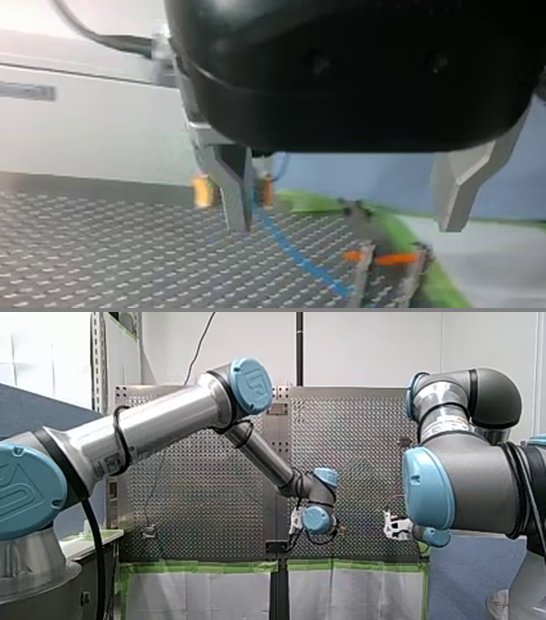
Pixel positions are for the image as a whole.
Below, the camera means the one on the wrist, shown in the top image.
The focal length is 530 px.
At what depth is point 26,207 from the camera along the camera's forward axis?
0.566 m

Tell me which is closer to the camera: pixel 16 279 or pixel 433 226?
pixel 16 279

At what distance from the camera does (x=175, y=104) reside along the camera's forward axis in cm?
112.5

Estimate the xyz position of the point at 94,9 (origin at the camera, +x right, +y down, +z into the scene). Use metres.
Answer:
(-0.392, -0.316, 1.235)

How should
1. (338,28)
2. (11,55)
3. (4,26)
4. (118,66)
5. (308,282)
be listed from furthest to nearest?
1. (4,26)
2. (118,66)
3. (11,55)
4. (308,282)
5. (338,28)

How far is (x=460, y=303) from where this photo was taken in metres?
0.511

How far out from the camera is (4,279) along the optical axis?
0.439 meters

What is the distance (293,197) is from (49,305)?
0.344 metres

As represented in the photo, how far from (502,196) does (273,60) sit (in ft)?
2.809

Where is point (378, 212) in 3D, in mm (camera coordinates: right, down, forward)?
(142, 79, 715)

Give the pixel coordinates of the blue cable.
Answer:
(314, 266)

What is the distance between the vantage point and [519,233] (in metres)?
0.738

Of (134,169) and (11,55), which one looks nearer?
(11,55)

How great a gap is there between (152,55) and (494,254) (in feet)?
1.685

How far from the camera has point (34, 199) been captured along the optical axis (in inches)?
22.98

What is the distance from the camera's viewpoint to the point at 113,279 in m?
0.462

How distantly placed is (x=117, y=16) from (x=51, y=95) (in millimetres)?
274

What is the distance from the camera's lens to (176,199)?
0.642 m
